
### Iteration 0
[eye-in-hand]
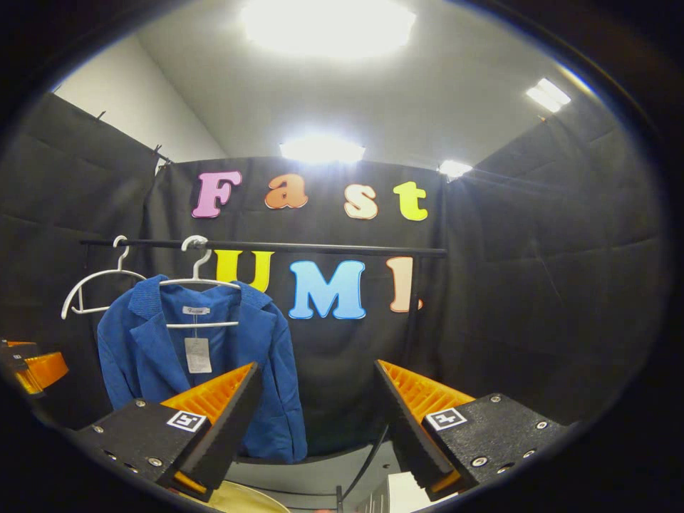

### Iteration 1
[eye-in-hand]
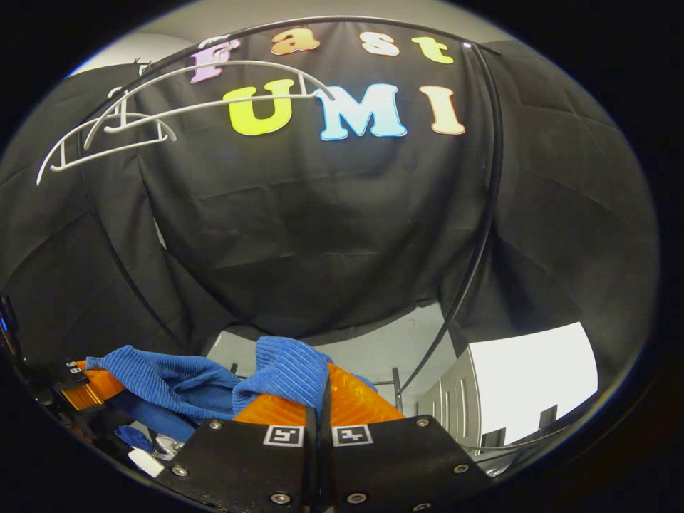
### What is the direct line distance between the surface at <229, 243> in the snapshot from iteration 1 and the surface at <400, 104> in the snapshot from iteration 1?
My estimate is 104.0 centimeters.

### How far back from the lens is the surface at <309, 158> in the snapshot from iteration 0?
126.7 centimeters.

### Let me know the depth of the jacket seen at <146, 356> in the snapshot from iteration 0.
That's 23.2 centimeters.

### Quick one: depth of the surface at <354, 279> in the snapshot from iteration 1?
I'd estimate 104.1 centimeters.

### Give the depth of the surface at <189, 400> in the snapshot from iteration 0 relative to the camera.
Approximately 7.0 centimeters.

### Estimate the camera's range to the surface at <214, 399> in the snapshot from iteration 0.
Looks like 8.2 centimeters.

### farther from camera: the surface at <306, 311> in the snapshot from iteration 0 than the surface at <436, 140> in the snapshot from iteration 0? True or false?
false

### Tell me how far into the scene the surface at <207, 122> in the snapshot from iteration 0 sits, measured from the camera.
The camera is 204.5 centimeters from the surface at <207, 122> in the snapshot from iteration 0.

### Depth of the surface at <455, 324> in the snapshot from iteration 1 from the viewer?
About 113.1 centimeters from the camera.

